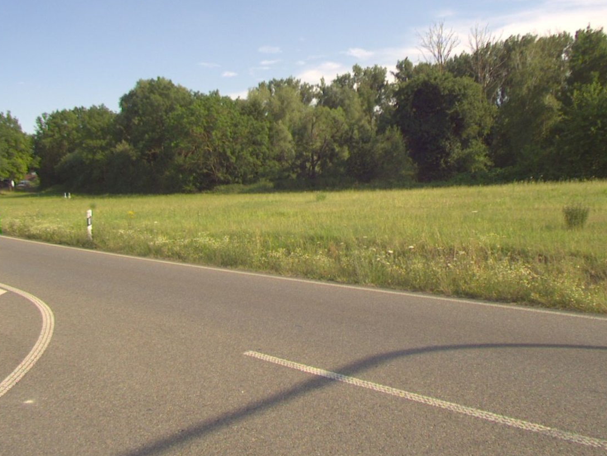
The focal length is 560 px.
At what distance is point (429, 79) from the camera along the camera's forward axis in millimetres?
56276

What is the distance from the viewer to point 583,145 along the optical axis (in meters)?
41.4

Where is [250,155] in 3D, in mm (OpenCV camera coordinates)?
(-7336, -9870, 76880)

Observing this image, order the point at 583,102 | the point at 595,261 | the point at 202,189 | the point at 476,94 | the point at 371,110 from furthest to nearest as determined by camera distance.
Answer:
1. the point at 202,189
2. the point at 371,110
3. the point at 476,94
4. the point at 583,102
5. the point at 595,261

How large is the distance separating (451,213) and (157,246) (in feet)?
25.8

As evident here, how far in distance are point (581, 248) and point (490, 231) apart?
2.48 m

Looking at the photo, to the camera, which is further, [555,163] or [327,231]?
[555,163]

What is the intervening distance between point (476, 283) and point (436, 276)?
2.40ft

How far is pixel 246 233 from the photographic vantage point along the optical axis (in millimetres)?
13999

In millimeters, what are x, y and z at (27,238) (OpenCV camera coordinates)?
(-9657, 340, 19643)

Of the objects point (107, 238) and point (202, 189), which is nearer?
point (107, 238)

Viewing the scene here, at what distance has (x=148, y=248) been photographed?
14.4 m

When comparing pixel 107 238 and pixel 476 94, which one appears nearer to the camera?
pixel 107 238

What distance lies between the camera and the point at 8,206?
14778 millimetres

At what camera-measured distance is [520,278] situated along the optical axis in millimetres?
8136

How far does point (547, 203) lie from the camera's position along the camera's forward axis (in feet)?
52.6

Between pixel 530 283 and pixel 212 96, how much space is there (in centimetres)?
7200

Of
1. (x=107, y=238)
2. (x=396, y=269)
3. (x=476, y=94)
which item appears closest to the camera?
(x=396, y=269)

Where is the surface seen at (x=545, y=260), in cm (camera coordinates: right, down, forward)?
(400, 50, 921)

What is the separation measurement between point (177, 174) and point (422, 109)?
117 ft

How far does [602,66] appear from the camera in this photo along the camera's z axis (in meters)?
45.0

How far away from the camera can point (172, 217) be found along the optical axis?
21.6m

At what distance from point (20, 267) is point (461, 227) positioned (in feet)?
31.8
